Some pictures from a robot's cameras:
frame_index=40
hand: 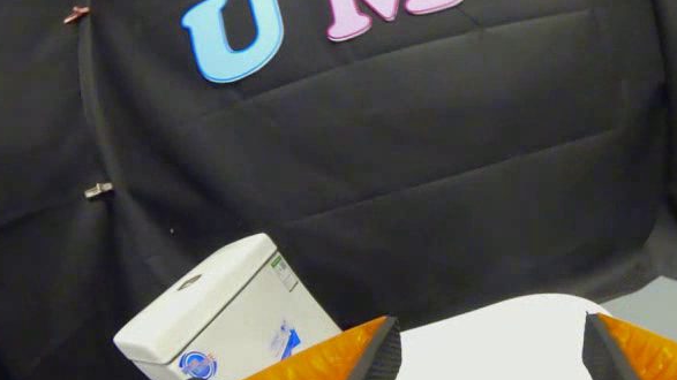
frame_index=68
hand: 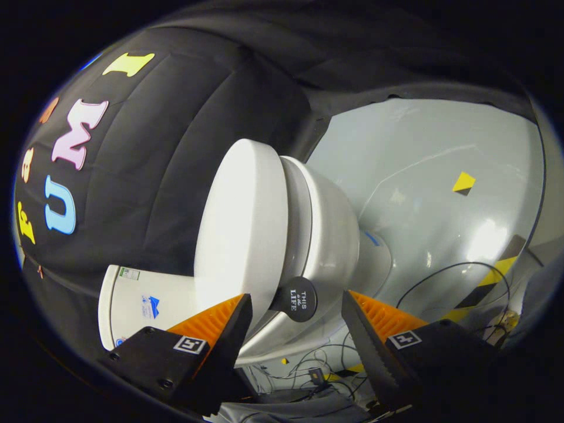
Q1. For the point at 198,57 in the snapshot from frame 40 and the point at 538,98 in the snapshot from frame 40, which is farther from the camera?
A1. the point at 198,57 in the snapshot from frame 40

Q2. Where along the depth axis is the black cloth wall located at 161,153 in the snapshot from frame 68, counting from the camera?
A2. 63.9 cm

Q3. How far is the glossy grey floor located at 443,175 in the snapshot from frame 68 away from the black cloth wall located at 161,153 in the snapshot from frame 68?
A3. 94.8 cm

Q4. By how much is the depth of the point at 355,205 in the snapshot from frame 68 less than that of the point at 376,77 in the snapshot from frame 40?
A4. 35.7 cm

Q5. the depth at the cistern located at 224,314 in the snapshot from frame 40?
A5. 47.6 cm

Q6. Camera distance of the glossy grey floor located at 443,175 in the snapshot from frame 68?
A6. 34.1 cm

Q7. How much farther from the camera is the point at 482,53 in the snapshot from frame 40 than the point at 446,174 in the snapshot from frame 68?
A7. 47.9 cm

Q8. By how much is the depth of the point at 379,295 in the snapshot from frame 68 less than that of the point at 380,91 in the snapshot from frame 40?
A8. 49.7 cm

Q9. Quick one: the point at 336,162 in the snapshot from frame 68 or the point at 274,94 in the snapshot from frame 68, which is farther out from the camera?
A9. the point at 274,94 in the snapshot from frame 68

